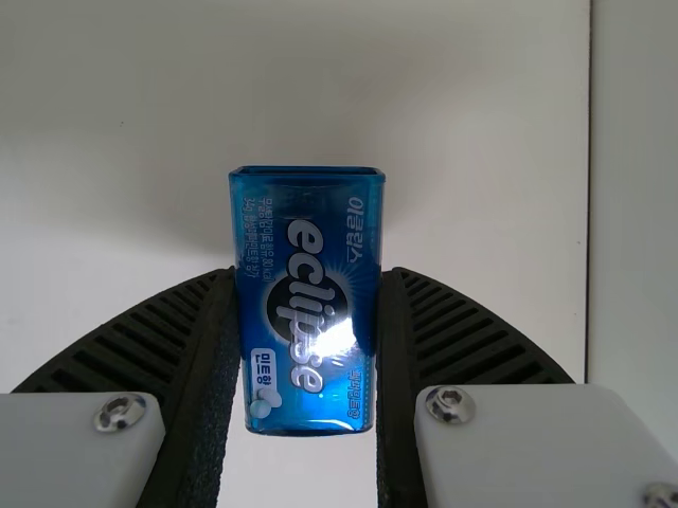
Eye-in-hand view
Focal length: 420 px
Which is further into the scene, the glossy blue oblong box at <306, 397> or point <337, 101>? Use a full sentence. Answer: Given the glossy blue oblong box at <306, 397> and point <337, 101>, the farther one from the lens is point <337, 101>.
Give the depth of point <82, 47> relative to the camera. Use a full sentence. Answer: The camera sees point <82, 47> at a depth of 13.4 cm.
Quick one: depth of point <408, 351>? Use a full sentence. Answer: The photo places point <408, 351> at a depth of 8.3 cm.
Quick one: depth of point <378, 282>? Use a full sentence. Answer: Seen from the camera, point <378, 282> lies at a depth of 10.8 cm.
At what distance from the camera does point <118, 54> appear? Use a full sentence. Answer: From where the picture was taken, point <118, 54> is about 13.6 cm away.
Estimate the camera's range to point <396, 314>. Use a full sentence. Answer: Relative to the camera, point <396, 314> sits at a depth of 9.6 cm.
